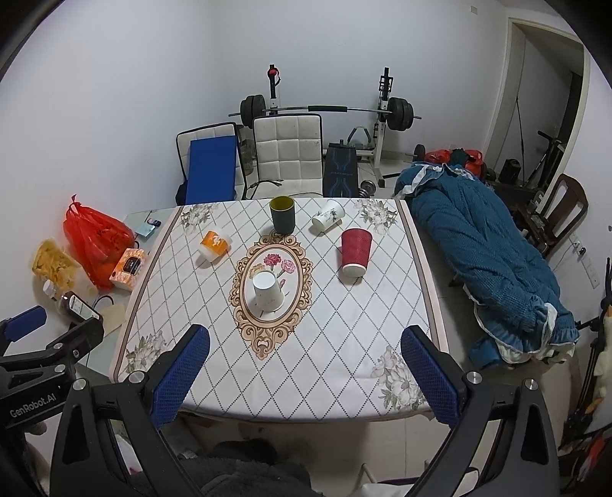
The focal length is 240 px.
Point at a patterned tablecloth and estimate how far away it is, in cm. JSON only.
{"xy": [344, 325], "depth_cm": 52.8}
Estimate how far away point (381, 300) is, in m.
0.562
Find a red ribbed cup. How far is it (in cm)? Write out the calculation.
Position in the image: (356, 252)
Opposite edges: (356, 228), (356, 277)
Apparent size = 277 - 228 = 49 px
True size ≈ 12.7 cm
Depth = focal length * true size / apparent size = 240 * 12.7 / 49 = 62.2 cm
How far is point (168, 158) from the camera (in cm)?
111.7
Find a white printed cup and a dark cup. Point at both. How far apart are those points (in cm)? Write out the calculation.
White printed cup: at (328, 217), depth ≈ 67.6 cm
Dark cup: at (282, 214), depth ≈ 63.9 cm
Difference across the image ≈ 13.0 cm
Depth difference = 67.6 - 63.9 = 3.7 cm
Straight-line distance = sqrt(difference across the image^2 + depth difference^2) = sqrt(13.0^2 + 3.7^2) = 13.5 cm
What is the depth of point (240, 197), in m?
1.328
